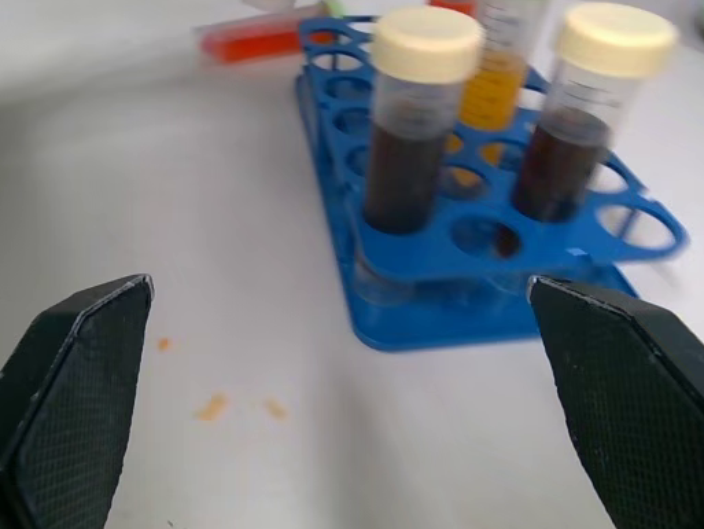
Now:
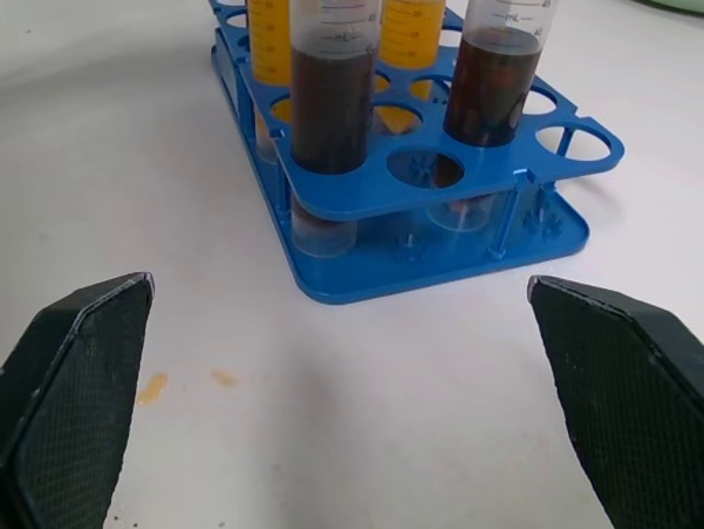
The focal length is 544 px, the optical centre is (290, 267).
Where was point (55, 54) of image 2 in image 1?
[153, 71]
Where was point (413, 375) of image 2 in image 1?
[450, 431]
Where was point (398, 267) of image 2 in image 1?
[449, 324]
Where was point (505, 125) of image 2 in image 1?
[569, 203]
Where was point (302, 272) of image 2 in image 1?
[358, 318]
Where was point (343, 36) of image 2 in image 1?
[421, 120]
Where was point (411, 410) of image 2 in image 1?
[443, 464]
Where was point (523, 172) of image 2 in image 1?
[582, 254]
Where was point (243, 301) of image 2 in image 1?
[300, 337]
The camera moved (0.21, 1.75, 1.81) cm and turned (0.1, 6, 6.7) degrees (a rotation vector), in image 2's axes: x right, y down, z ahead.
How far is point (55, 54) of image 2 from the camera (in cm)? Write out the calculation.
Same point in image 1: (153, 71)
Lens distortion: small
Without the rotation = (153, 71) rotated by (-0.1, -6, -6.7) degrees = (68, 87)
Parallax in y = 87 - 54 = 33 px
Pixels from centre = 87 - 267 = -180 px
Depth = (focal length * move down - pixels from centre * move ahead) / parallax = (544 * 1.75 - (-180) * 1.81) / 33 = (952 - (-325.8)) / 33 = 1277.8 / 33 = 38.7 cm
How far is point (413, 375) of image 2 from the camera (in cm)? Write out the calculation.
Same point in image 1: (450, 431)
Lens distortion: small
Without the rotation = (450, 431) rotated by (-0.1, -6, -6.7) degrees = (407, 412)
Parallax in y = 412 - 375 = 37 px
Pixels from centre = 412 - 267 = 145 px
Depth = (focal length * move down - pixels from centre * move ahead) / parallax = (544 * 1.75 - 145 * 1.81) / 37 = (952 - 262.45) / 37 = 689.55 / 37 = 18.6 cm
